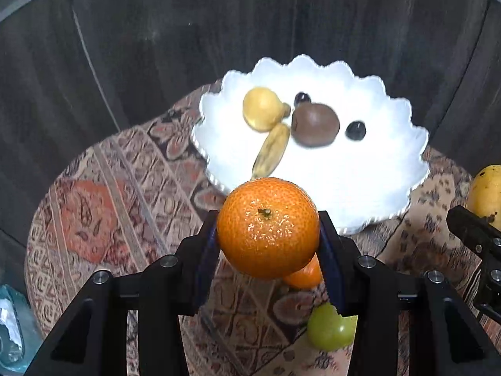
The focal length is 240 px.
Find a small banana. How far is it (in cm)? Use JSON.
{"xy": [270, 149], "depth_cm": 27.6}
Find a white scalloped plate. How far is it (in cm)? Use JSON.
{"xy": [368, 179], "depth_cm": 28.2}
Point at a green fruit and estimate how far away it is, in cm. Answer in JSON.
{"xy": [328, 327], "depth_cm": 14.8}
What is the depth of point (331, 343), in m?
0.141
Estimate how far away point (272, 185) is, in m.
0.102
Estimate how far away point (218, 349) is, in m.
0.162
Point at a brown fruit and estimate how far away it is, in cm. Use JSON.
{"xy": [314, 124], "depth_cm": 29.3}
